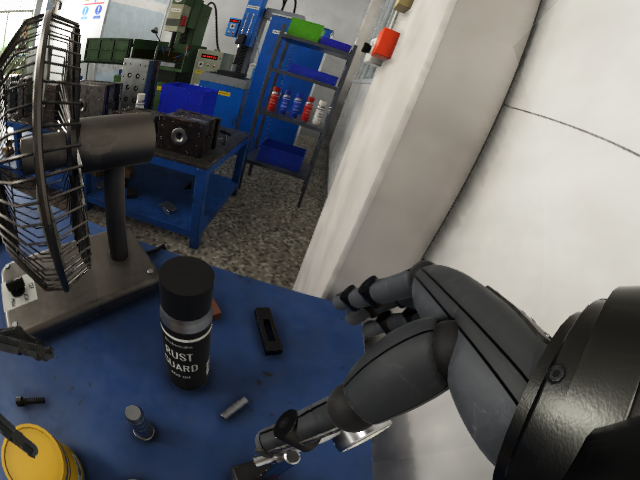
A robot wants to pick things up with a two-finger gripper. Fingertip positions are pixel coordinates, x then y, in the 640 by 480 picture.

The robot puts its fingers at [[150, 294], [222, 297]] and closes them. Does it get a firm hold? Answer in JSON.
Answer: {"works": true}

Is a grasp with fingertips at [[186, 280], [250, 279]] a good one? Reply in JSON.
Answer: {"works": false, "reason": "finger_hits_object"}

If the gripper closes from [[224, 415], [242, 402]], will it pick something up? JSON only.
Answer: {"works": false, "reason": "too_narrow"}

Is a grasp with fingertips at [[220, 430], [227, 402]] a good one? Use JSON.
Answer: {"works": false, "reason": "slips"}

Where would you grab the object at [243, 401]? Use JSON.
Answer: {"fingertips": [[225, 400], [242, 417]]}

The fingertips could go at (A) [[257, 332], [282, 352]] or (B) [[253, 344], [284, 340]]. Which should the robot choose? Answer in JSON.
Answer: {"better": "B", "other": "finger_hits_object"}

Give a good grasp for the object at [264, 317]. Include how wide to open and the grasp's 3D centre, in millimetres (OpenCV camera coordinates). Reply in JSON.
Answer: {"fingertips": [[253, 332], [280, 330]], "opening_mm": 54, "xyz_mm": [-98, 170, 506]}

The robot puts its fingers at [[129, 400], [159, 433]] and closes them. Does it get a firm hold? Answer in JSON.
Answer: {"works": true}

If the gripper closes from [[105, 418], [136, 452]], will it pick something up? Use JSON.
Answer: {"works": false, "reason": "misses"}

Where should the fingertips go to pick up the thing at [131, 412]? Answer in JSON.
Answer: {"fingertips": [[124, 429], [153, 414]]}

